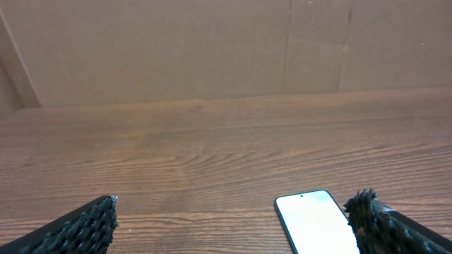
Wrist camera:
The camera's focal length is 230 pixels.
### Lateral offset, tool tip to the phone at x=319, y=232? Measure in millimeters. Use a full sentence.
I need to move sideways to line up with the phone at x=319, y=232, and the move is 107 mm to the right.

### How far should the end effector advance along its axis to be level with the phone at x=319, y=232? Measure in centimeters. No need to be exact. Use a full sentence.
To be level with the phone at x=319, y=232, the gripper must still advance 11 cm.

